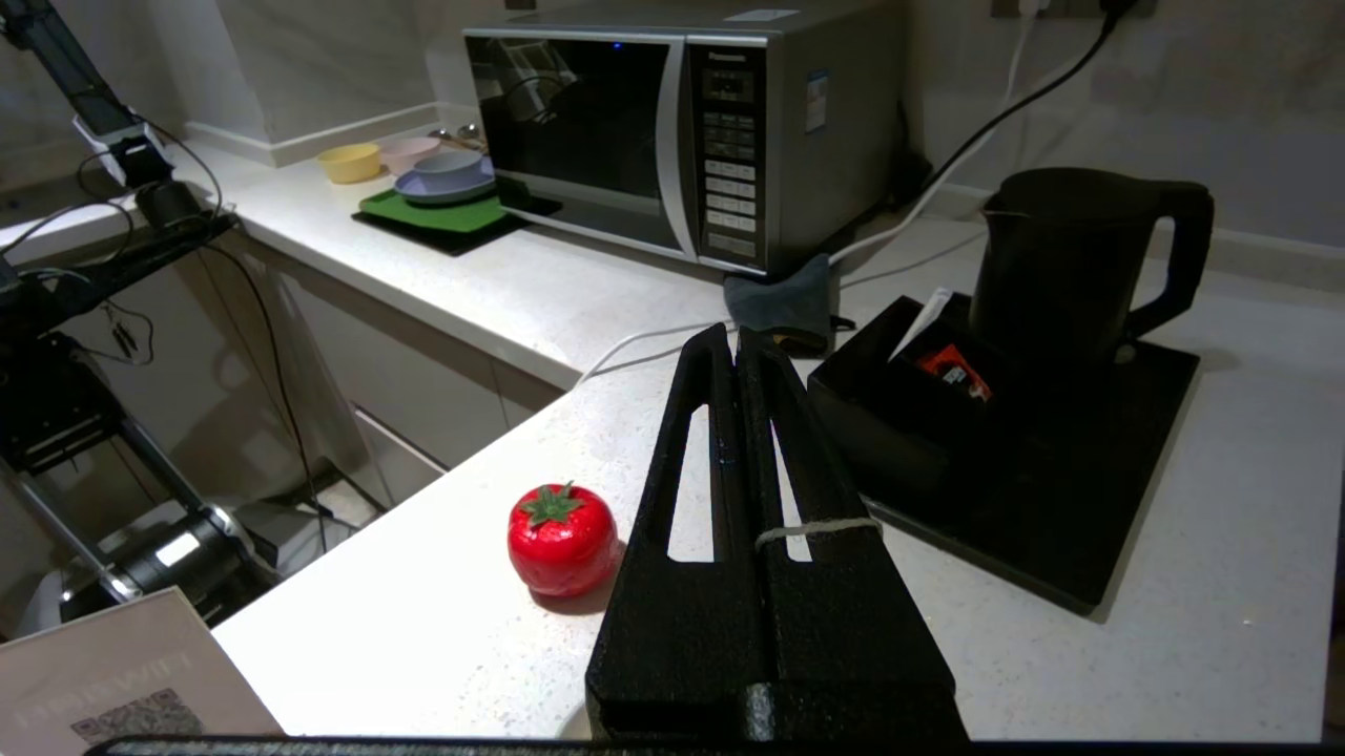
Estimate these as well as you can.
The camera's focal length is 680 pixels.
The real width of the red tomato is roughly 7.4 centimetres.
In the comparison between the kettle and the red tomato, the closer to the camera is the red tomato.
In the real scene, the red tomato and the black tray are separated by 38.2 centimetres, point to point.
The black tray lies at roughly 49.1 centimetres from the camera.
